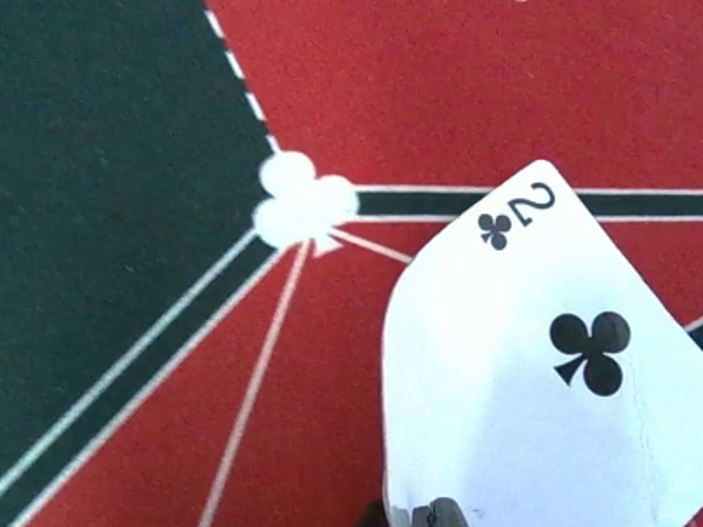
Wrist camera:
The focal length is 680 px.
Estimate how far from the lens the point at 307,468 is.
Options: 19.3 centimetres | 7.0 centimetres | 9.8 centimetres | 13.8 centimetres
9.8 centimetres
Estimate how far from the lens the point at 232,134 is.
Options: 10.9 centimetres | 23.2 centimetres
10.9 centimetres
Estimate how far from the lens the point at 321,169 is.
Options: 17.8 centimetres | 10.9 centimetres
10.9 centimetres
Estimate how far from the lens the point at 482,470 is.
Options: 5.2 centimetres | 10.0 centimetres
10.0 centimetres
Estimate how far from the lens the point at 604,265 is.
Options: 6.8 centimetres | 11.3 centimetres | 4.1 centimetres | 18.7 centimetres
11.3 centimetres
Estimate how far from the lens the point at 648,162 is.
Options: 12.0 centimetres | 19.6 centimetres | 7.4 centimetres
12.0 centimetres
